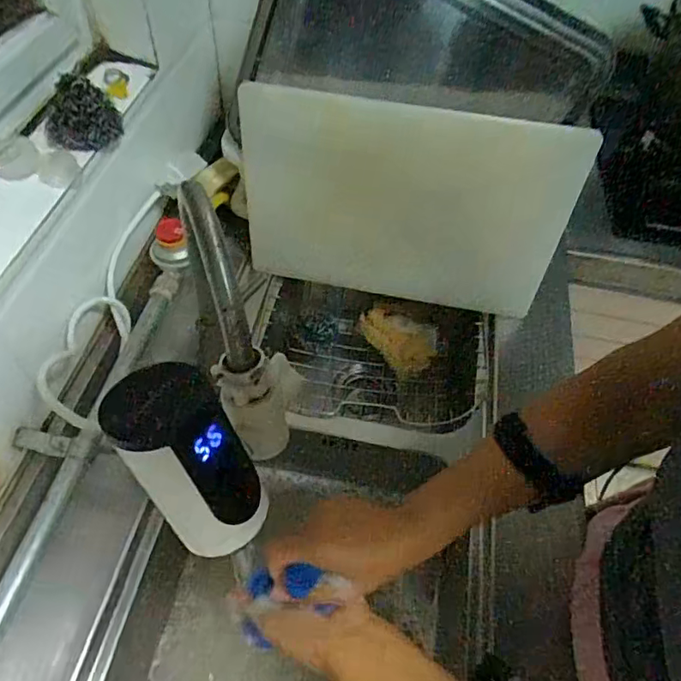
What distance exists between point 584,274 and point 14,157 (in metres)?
0.774

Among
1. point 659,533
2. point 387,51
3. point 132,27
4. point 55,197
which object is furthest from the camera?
point 132,27

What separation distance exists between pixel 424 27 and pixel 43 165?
0.404m

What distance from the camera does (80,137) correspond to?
21.25 inches

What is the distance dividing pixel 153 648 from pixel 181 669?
0.128 ft

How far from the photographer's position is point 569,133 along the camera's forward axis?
56.7 cm

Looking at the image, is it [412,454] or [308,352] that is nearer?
[412,454]

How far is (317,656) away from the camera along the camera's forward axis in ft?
1.305

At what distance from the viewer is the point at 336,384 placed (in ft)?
2.698

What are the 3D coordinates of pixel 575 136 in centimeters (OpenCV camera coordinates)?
(25.0, -21.7, 57.1)

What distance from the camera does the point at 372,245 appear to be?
2.320 ft

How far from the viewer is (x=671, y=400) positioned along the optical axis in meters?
0.387

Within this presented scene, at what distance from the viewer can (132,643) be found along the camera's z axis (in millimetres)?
607

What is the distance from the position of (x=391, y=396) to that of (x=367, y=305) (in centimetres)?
14.4

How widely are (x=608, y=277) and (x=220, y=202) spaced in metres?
0.606

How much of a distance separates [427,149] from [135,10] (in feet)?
1.258

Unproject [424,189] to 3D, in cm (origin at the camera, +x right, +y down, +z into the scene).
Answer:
(9.9, -17.9, 63.5)

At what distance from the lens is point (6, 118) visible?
50.4 centimetres

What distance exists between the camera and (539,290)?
726mm

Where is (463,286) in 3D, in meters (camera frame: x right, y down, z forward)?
(0.170, -0.075, 0.737)

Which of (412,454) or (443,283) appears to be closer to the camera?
(412,454)

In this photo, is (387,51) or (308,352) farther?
(308,352)

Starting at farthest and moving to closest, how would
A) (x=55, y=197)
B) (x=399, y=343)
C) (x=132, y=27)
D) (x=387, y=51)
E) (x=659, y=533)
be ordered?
(x=399, y=343), (x=132, y=27), (x=387, y=51), (x=55, y=197), (x=659, y=533)
